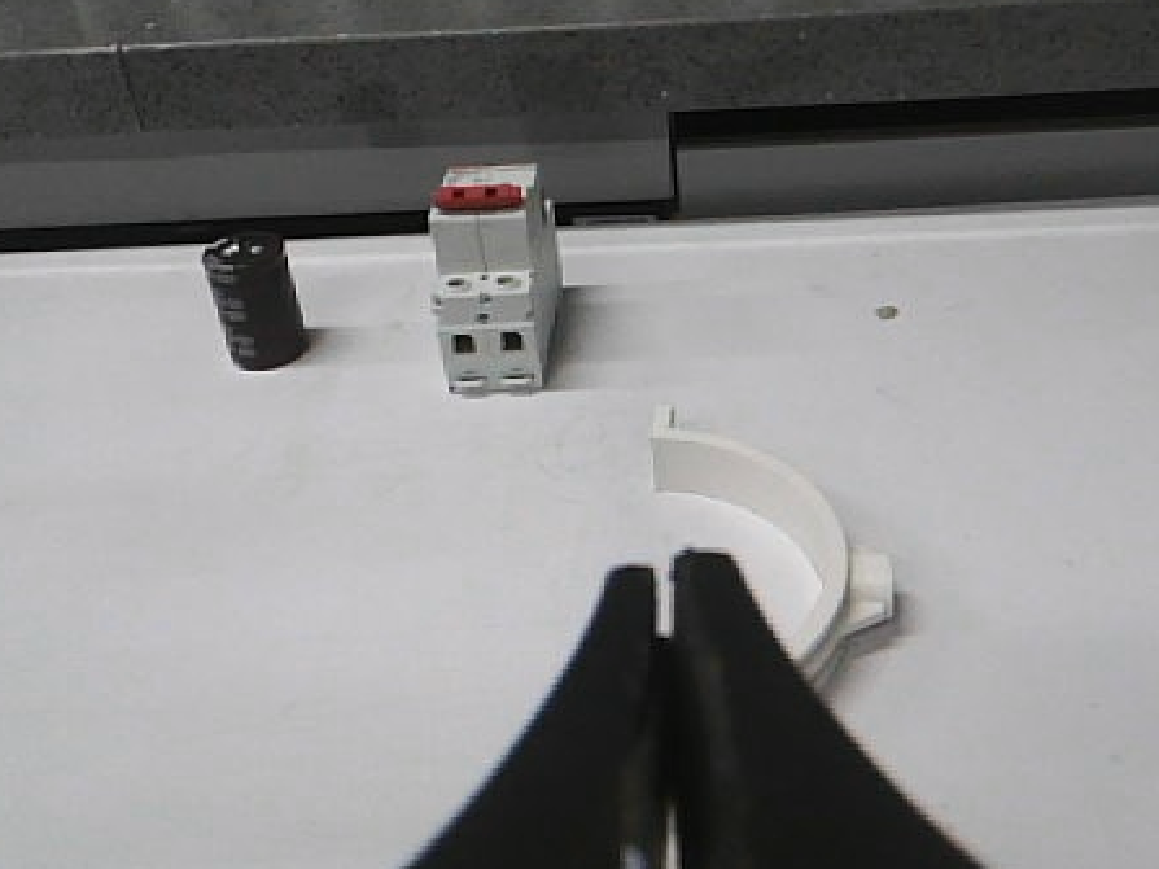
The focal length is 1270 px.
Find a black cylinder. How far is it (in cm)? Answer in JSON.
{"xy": [250, 281], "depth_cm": 47.0}
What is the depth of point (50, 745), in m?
0.337
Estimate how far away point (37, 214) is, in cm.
59.5
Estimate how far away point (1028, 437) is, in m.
0.424
